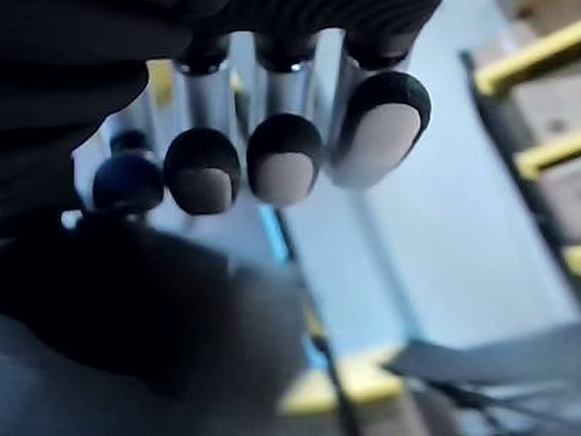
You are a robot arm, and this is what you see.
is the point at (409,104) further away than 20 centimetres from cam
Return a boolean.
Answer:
False
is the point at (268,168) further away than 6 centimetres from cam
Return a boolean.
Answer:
True
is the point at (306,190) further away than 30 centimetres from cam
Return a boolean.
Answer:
False
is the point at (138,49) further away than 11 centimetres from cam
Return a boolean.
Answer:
False
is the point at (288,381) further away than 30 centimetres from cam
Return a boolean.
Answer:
False
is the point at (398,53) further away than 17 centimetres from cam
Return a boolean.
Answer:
False
